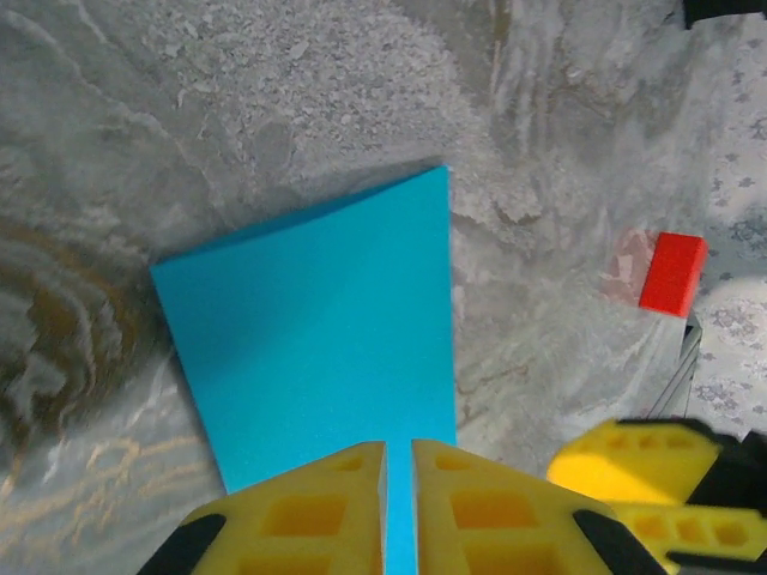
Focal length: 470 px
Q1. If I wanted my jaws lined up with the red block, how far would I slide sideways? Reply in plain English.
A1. It comes to 0.209 m to the right.

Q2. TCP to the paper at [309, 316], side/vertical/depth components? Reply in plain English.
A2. It's 0.024 m to the left, 0.008 m up and 0.045 m forward.

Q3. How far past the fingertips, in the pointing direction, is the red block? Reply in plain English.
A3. Looks like 0.253 m.

